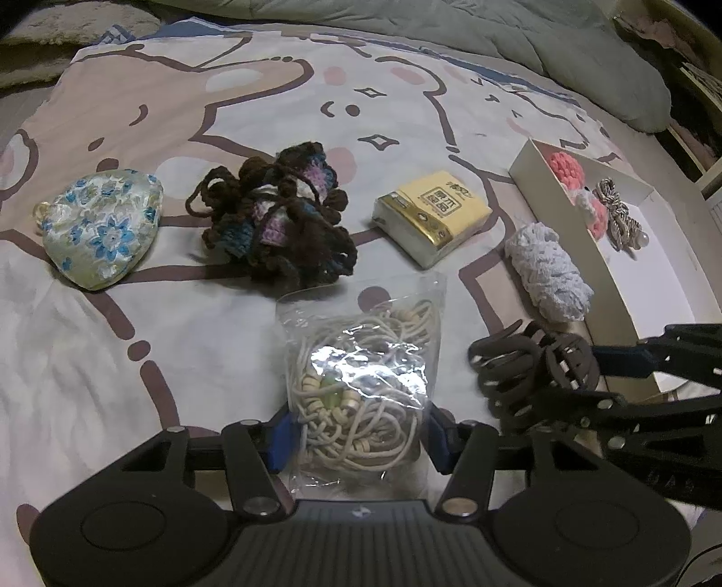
the spot at pixel (217, 250)-the slick bead bag at (361, 384) closer to camera - The slick bead bag at (361, 384).
range to the bed at (113, 361) - 15.2 cm.
true distance the bed at (113, 361) to the slick bead bag at (361, 384) - 14.2 cm.
